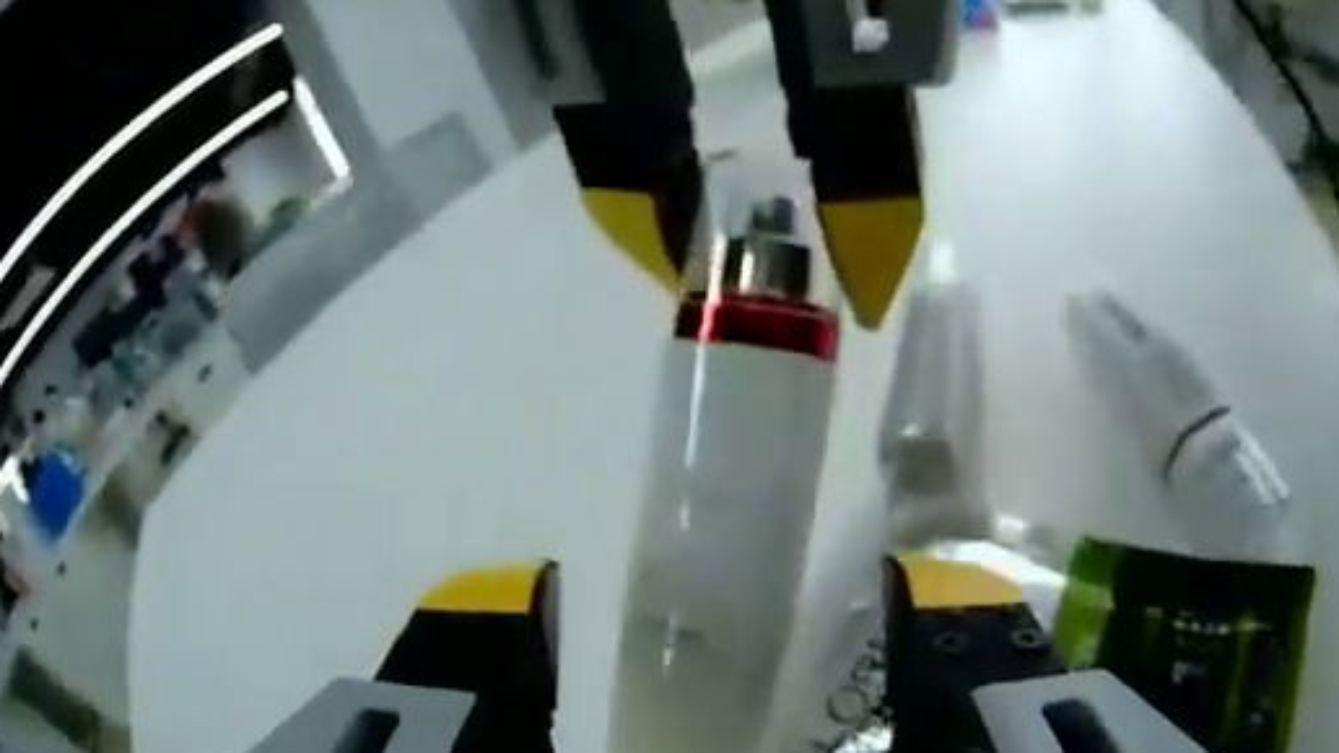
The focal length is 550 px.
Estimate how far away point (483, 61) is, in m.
2.46
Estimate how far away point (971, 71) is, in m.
0.51
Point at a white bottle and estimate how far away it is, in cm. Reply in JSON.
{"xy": [743, 403], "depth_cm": 11.6}
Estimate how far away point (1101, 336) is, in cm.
17.3
